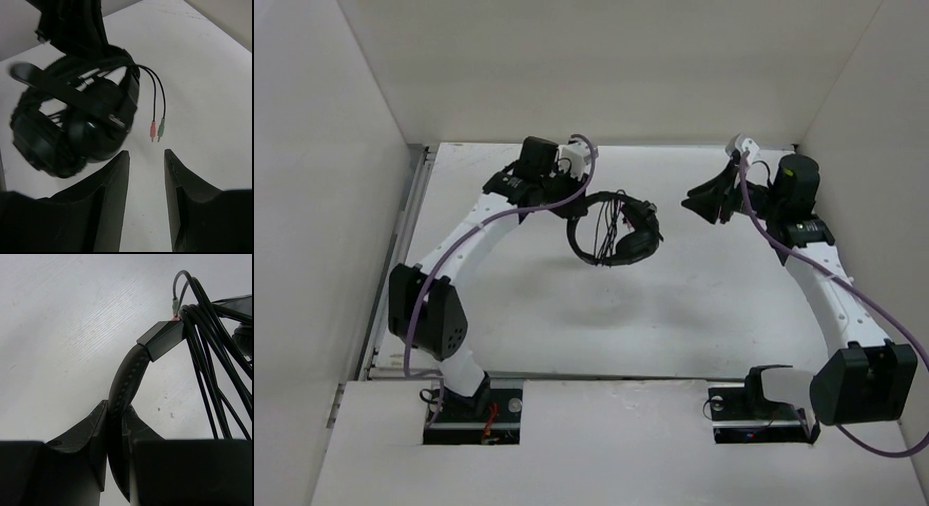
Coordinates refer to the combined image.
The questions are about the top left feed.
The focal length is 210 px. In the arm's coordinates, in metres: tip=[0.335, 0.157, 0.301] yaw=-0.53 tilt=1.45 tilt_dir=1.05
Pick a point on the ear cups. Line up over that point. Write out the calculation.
Ear cups: at (74, 126)
Going straight down, the gripper lands at: (164, 219)
Gap right in the picture: about -0.069 m
Gap up in the picture: about 0.039 m
Picture right, in the arm's axes = (cos(yaw), sin(yaw)) = (cos(-0.53), sin(-0.53)) = (0.863, -0.506)
Picture up, in the arm's axes = (-sin(yaw), cos(yaw)) = (0.506, 0.863)
Move = gap right * picture right + gap up * picture up = -0.069 * (0.863, -0.506) + 0.039 * (0.506, 0.863) = (-0.040, 0.069) m
Target = tip + move = (0.335, 0.157) + (-0.040, 0.069) = (0.295, 0.226) m
Length of the move = sqrt((-0.040)^2 + 0.069^2) = 0.080 m
Lined up before the move (within 0.02 m)? 0.080 >= 0.02, so no
